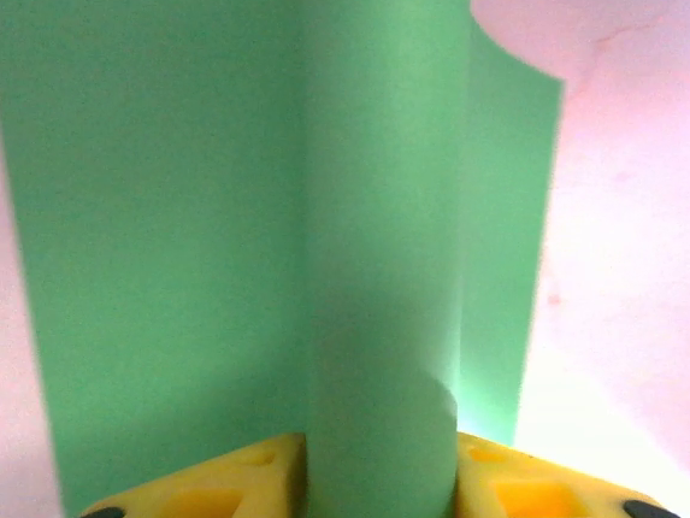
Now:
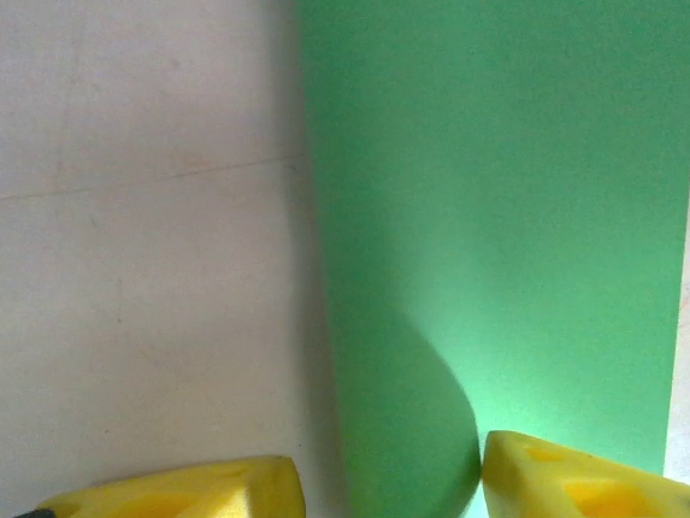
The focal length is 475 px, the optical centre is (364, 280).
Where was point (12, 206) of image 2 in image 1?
out of view
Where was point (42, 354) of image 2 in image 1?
out of view
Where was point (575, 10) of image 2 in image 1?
out of view
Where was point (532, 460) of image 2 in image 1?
on the gripper
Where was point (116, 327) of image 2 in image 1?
out of view
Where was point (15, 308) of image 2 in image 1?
out of view
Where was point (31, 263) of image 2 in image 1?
out of view
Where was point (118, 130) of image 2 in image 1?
out of view
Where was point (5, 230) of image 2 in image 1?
out of view
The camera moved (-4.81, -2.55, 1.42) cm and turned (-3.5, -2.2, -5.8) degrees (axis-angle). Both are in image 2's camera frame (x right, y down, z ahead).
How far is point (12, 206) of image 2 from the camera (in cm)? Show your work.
In image 1: out of view, so can't triangulate
Depth ≈ 6.1 cm
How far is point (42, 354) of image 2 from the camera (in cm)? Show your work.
In image 1: out of view, so can't triangulate
Depth ≈ 6.7 cm
